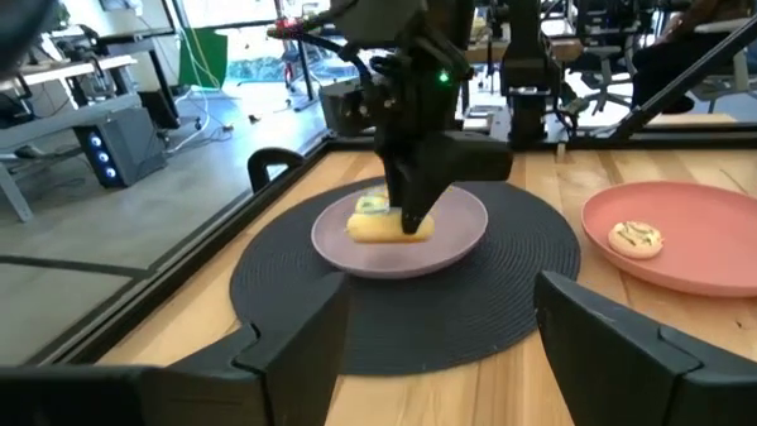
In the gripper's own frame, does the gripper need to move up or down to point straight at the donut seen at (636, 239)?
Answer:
Down.
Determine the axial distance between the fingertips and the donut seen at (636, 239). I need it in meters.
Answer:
About 0.272 meters.
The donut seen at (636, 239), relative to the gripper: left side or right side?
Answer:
Right.
